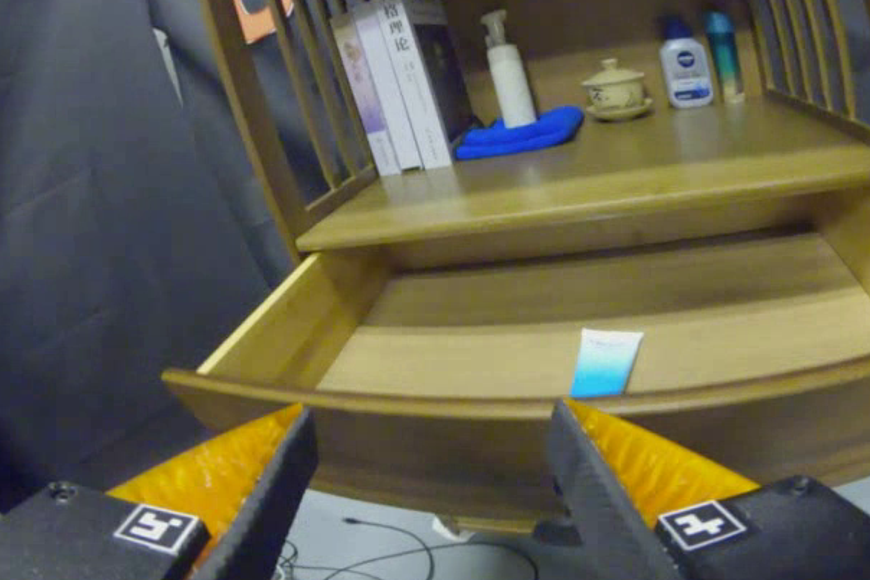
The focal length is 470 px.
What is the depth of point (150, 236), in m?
1.000
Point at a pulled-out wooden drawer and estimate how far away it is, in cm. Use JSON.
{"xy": [483, 435], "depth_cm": 15.9}
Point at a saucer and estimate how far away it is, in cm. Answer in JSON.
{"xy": [617, 89], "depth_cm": 51.1}
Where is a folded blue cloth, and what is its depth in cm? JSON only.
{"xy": [519, 133], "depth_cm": 52.0}
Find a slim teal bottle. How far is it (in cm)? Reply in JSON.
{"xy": [725, 56], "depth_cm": 48.0}
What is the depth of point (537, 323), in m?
0.387
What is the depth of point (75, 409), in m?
0.804
